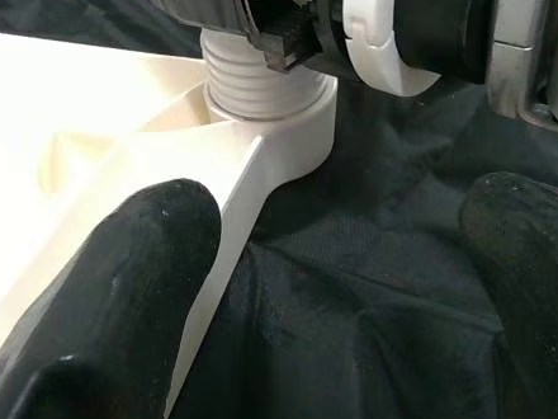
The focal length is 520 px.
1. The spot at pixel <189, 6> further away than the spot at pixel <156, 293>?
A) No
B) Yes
B
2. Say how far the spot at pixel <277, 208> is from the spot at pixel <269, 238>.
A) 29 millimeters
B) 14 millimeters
B
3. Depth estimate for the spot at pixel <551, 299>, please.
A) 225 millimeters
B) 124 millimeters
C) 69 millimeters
C
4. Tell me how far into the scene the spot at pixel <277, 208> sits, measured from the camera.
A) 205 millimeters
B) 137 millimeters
A
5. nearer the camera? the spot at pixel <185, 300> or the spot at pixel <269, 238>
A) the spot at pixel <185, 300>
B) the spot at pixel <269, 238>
A
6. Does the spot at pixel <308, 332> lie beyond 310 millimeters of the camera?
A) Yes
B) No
B
